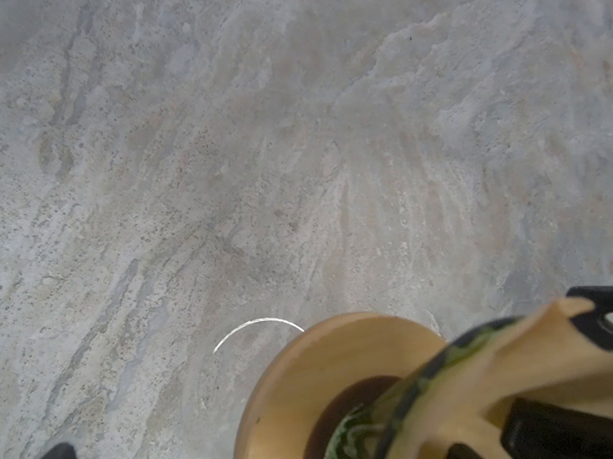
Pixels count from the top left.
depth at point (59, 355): 19.8 cm.
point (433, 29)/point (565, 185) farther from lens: Point (565, 185).
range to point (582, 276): 37.9 cm.
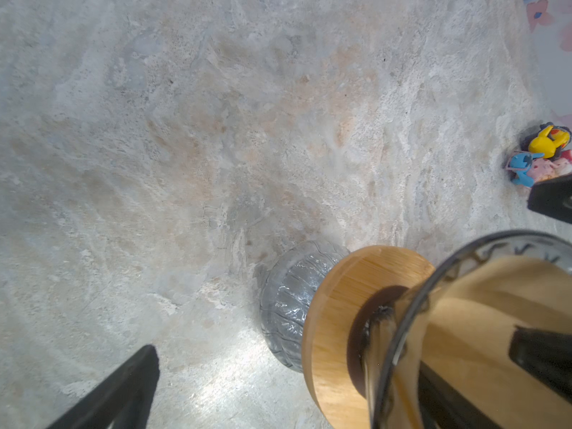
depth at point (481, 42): 33.3 cm.
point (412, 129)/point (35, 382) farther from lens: Point (412, 129).
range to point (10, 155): 15.1 cm.
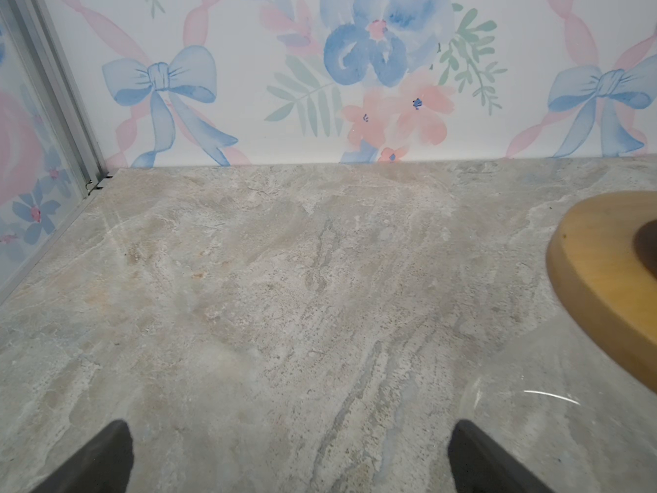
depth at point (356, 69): 42.0 cm.
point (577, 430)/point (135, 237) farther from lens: Point (135, 237).
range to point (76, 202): 42.8 cm.
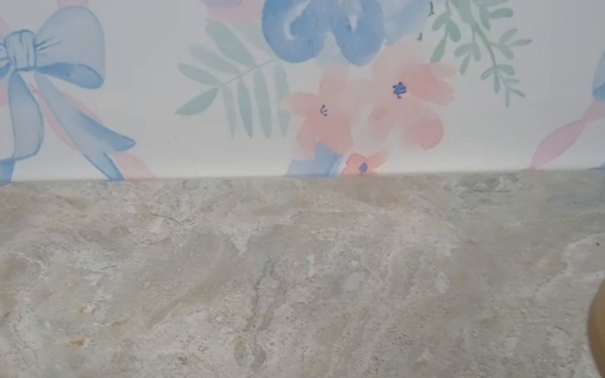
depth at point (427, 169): 52.2 cm.
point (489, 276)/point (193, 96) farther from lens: Point (193, 96).
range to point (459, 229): 39.9 cm.
